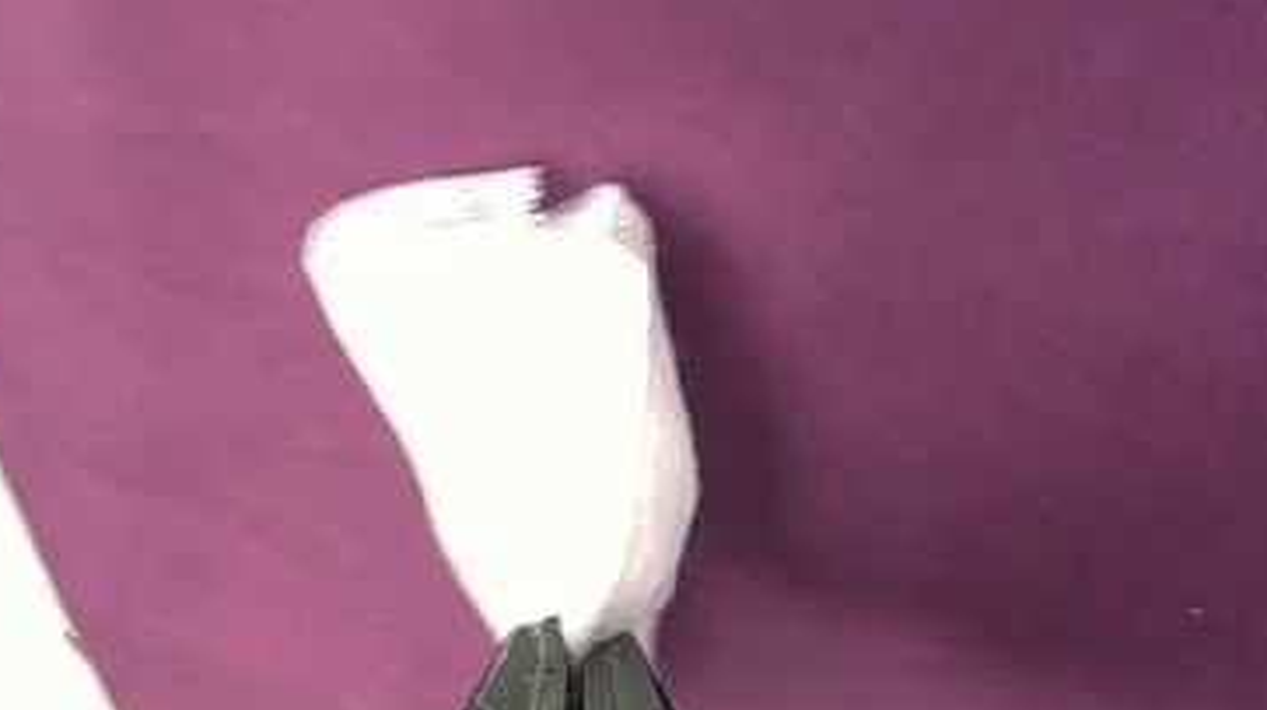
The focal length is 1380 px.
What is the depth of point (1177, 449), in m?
0.115
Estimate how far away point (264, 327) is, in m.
0.181
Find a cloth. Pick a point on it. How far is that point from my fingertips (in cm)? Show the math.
Where the fingertips would meet: at (578, 657), depth ≈ 14.9 cm
Cloth: at (498, 320), depth ≈ 14.0 cm
Ahead = object depth − fingertip depth = 14.0 − 14.9 = -0.9 cm
Right of the fingertips ≈ -0.8 cm
Down from the fingertips ≈ -3.5 cm
Total distance = √(ahead² + right² + down²) = √((-0.9)² + (-0.8)² + (-3.5)²) = 3.7 cm
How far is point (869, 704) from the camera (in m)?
0.157
